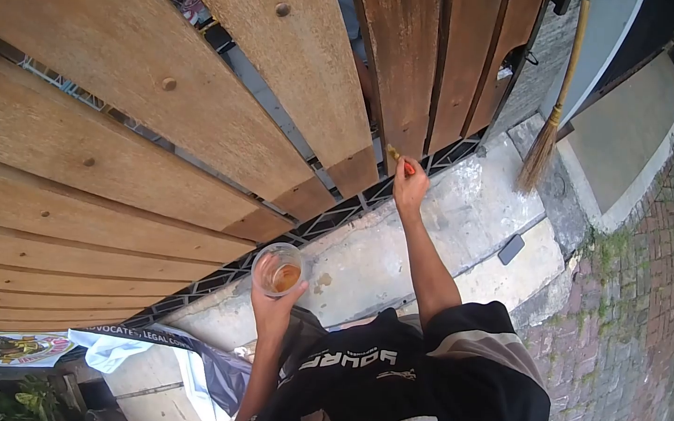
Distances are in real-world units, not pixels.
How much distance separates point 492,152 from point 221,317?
1.672 meters

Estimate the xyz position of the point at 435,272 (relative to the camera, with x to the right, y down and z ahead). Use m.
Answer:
(0.173, 0.104, 0.475)

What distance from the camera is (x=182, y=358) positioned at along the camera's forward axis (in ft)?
4.439

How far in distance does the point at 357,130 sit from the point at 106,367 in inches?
71.82

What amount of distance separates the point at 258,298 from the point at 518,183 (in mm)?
1399

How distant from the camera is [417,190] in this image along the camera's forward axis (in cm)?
58.5

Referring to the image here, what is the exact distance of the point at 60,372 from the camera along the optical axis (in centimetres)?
150.0

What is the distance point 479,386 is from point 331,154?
1.843ft

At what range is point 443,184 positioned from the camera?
1.351m

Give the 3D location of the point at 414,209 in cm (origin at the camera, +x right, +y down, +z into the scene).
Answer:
(15.8, -0.3, 57.5)

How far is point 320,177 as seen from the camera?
2.543ft

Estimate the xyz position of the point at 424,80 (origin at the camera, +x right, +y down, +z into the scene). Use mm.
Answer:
(186, -268, 538)

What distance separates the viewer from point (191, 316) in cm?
143.7

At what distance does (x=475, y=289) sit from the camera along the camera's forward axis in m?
1.271

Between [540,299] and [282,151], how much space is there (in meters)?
1.520

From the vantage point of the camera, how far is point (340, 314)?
1.337 metres

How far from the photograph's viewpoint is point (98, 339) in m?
0.977
